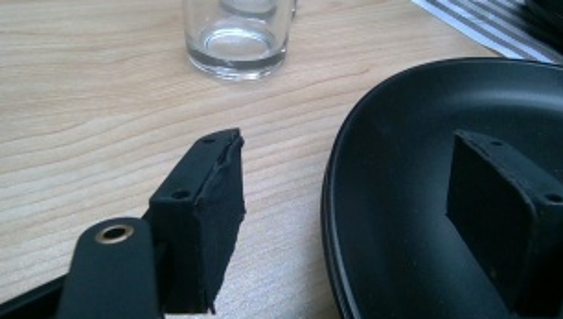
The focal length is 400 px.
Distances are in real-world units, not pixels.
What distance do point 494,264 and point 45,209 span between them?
14.4 centimetres

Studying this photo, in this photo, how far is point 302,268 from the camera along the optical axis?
0.140 m

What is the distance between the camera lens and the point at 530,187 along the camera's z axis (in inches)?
2.70

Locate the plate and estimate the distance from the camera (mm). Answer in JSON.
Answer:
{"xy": [562, 128], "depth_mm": 184}

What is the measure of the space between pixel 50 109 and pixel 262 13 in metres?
0.107

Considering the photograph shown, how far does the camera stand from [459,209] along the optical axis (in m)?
0.093

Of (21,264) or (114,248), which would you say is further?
(21,264)

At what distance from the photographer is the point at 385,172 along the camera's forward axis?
0.147 meters

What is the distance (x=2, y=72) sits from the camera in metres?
0.204

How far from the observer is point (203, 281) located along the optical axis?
0.073 metres

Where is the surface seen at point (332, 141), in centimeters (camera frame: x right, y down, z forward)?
(2.4, -0.9, 18.9)

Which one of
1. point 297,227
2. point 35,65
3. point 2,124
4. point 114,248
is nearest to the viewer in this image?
point 114,248

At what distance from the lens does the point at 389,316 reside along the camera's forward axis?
10.6cm

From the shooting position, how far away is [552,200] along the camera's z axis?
0.216ft

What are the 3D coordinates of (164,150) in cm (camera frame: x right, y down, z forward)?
(-5.0, -0.4, 17.5)

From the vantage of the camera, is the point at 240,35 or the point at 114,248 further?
the point at 240,35

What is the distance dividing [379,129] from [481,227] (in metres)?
0.073

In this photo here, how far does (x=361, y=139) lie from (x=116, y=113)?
0.116m
